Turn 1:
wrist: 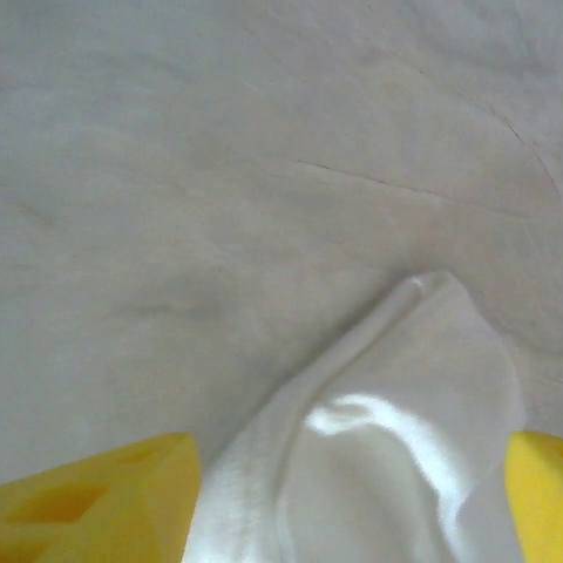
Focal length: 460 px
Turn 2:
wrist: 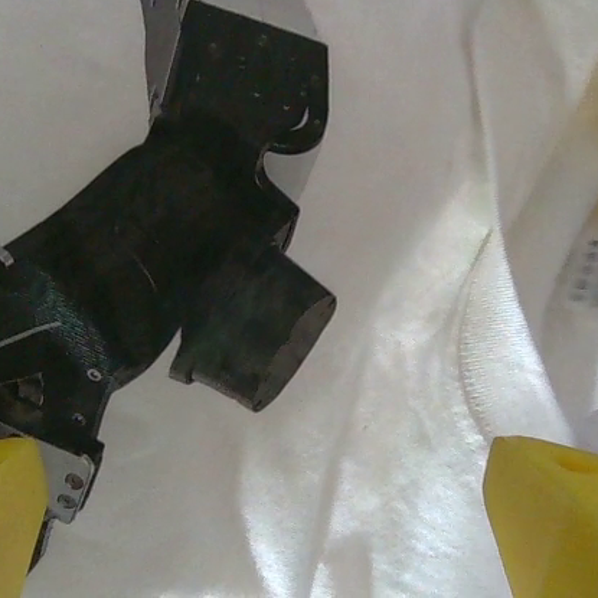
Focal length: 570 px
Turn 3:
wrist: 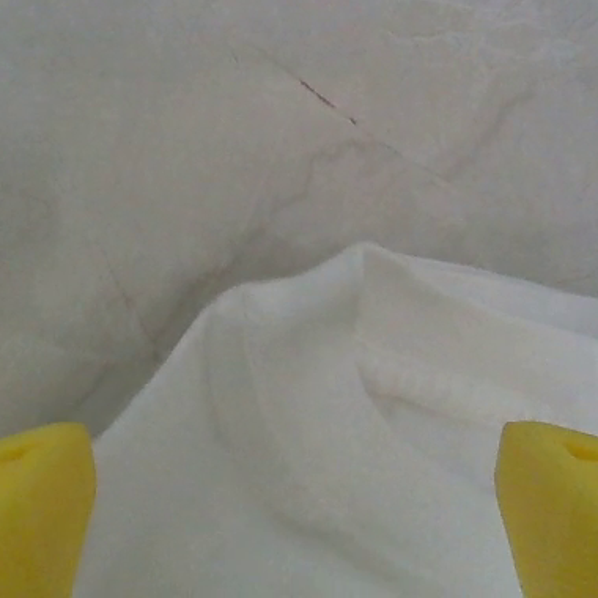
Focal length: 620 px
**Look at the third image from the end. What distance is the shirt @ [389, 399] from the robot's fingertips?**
79 mm.

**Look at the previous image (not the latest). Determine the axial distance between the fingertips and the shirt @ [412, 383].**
89 mm.

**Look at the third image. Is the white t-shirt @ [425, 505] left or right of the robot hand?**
Right.

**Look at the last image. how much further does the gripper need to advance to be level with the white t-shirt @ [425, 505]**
31 mm.

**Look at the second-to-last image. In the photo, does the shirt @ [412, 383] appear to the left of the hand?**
No.

